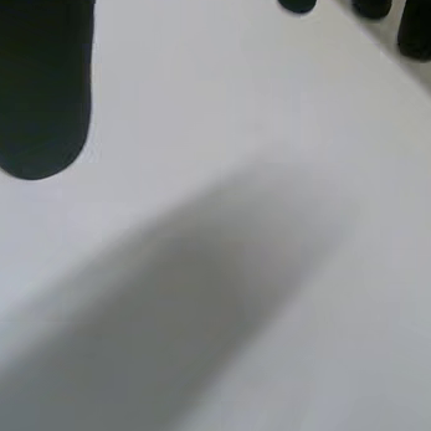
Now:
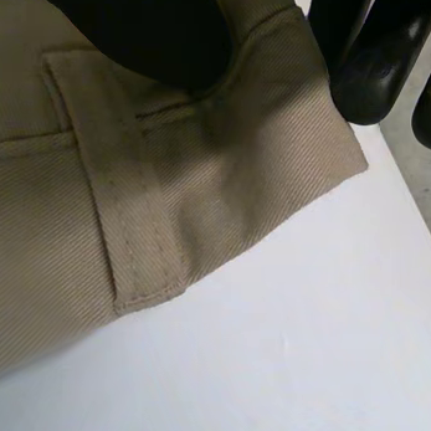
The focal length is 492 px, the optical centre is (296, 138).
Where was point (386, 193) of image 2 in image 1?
out of view
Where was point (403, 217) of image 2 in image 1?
out of view
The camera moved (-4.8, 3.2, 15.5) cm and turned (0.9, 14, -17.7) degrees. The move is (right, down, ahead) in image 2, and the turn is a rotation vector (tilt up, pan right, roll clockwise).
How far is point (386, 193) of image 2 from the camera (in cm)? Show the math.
Same point in image 1: out of view, so can't triangulate
Depth by eye ≈ 49.7 cm
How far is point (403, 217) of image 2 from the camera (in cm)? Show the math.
Same point in image 1: out of view, so can't triangulate
Depth by eye ≈ 50.7 cm
